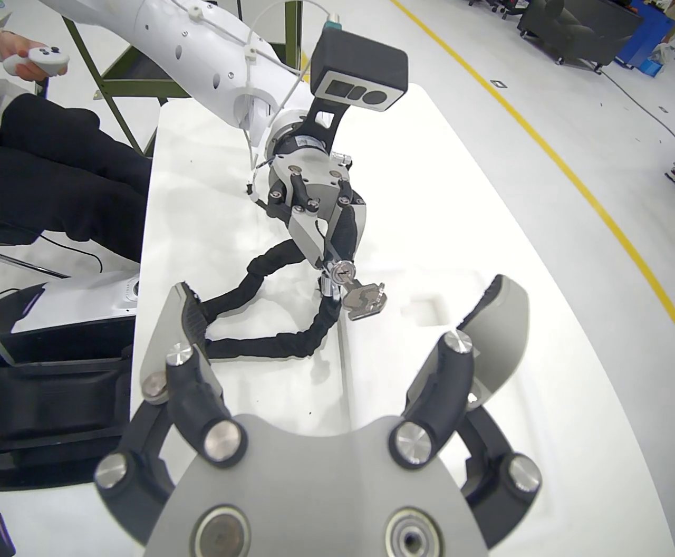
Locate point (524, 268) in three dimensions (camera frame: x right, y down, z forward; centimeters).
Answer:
(30.8, -0.4, 38.1)

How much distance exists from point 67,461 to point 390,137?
0.896 m

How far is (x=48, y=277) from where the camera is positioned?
64.2 centimetres

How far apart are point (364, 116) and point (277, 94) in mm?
327

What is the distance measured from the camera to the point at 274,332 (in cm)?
31.8

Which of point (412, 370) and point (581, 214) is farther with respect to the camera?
point (581, 214)

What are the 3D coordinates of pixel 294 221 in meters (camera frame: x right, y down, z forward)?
(-0.027, -0.038, 0.198)

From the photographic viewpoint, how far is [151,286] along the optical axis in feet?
1.099

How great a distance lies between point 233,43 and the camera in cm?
26.1

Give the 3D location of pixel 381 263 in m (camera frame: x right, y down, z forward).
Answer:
(0.068, -0.009, 0.328)

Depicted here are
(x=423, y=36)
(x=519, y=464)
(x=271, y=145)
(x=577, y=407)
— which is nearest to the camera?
(x=519, y=464)

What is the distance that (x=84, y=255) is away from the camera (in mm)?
731

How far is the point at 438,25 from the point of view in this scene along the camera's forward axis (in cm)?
274.4

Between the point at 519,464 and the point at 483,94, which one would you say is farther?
the point at 483,94

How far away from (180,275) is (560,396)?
525 mm

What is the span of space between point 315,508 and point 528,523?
0.324 m

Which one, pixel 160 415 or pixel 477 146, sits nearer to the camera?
pixel 160 415

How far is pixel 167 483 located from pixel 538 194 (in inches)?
75.90

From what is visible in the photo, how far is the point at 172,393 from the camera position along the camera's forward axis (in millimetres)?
71

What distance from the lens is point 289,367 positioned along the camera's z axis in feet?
0.989

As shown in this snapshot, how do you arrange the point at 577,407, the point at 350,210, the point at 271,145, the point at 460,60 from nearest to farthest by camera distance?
1. the point at 350,210
2. the point at 271,145
3. the point at 577,407
4. the point at 460,60

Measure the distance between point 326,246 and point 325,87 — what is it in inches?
4.46

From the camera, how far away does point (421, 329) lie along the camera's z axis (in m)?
0.298
